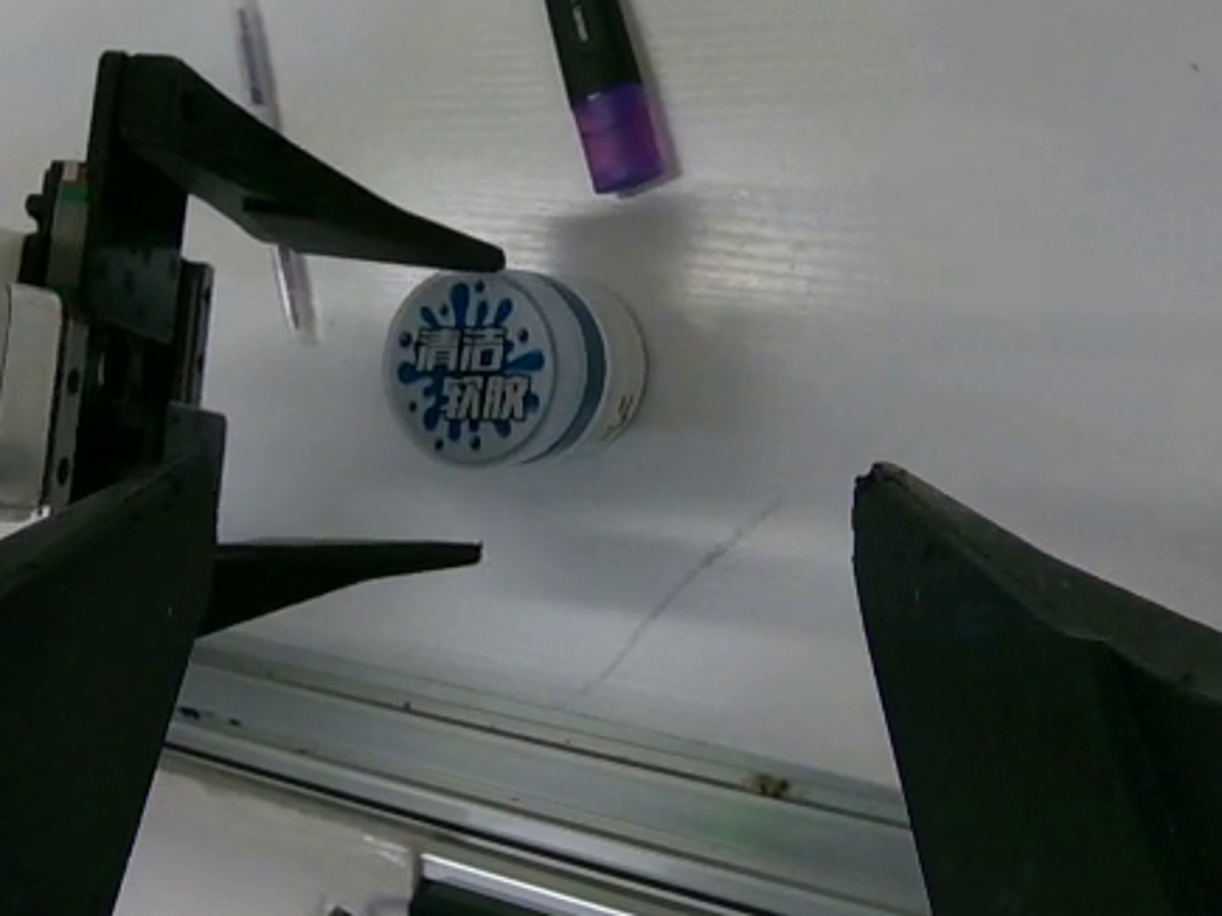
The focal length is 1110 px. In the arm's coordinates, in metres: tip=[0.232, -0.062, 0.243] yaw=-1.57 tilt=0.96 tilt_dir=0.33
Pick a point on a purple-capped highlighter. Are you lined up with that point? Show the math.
Purple-capped highlighter: at (599, 71)
Spot straight below the gripper: (861, 415)
Error right in the picture ~ -0.086 m
Error up in the picture ~ 0.118 m
Picture right, in the arm's axes = (cos(yaw), sin(yaw)) = (cos(-1.57), sin(-1.57)) = (0.001, -1.000)
Picture up, in the arm's axes = (-sin(yaw), cos(yaw)) = (1.000, 0.001)
Move = error right * picture right + error up * picture up = -0.086 * (0.001, -1.000) + 0.118 * (1.000, 0.001) = (0.118, 0.086) m
Target = tip + move = (0.232, -0.062) + (0.118, 0.086) = (0.350, 0.024) m
Distance to move = sqrt(0.118**2 + 0.086**2) = 0.146 m
Lined up (within 0.02 m)? 0.146 >= 0.02, so no
